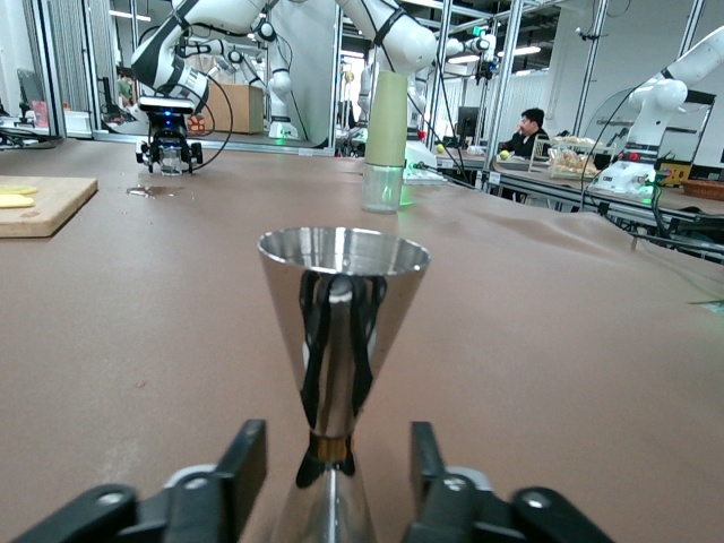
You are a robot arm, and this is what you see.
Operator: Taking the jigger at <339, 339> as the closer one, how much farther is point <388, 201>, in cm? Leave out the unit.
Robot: 67
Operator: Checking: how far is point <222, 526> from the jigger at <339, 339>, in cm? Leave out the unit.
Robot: 5
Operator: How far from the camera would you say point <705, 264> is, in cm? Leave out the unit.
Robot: 63
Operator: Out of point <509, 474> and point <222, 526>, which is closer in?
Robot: point <222, 526>
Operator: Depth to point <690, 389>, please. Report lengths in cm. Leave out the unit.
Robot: 28
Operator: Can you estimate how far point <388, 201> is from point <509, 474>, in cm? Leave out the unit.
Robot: 63
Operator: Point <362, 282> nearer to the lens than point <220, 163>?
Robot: yes
